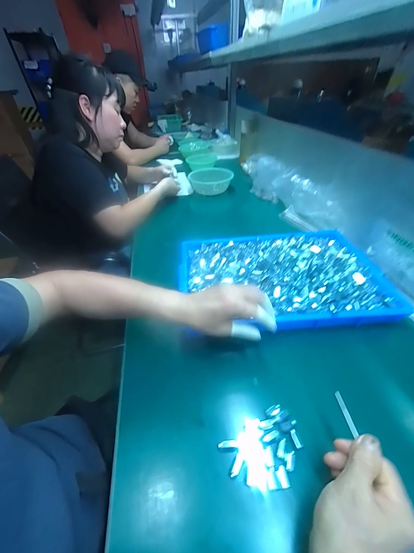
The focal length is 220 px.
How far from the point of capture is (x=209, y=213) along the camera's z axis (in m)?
1.04

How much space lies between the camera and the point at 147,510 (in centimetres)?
25.6

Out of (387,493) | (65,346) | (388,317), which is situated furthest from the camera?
(65,346)

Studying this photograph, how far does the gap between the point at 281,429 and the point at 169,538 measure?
0.18m

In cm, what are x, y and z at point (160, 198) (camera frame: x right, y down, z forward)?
(-17.4, -28.7, 83.6)

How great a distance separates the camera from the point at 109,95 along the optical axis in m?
0.74

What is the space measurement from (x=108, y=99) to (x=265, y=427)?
39.24 inches

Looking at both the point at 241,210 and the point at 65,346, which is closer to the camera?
the point at 241,210

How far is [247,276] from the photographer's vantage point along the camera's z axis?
43.5cm

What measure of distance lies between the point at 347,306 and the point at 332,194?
0.34m

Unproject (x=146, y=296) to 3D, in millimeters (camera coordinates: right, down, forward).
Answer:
(-96, 32, 348)

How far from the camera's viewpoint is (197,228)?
108.1cm

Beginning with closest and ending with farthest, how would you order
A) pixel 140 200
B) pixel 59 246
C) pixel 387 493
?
1. pixel 387 493
2. pixel 140 200
3. pixel 59 246

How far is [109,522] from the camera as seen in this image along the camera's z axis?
248mm

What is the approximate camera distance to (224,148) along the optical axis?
1.32 m

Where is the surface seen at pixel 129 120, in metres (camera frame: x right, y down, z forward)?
(-0.515, -1.025, 1.506)

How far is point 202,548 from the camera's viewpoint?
230 mm

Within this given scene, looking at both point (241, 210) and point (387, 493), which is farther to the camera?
point (241, 210)

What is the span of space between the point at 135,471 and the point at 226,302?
0.26 metres

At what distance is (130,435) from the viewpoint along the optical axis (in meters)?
0.31

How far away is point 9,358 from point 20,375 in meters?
0.12

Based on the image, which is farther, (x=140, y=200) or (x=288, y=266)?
(x=140, y=200)

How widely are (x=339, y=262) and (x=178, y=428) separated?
43.9 centimetres
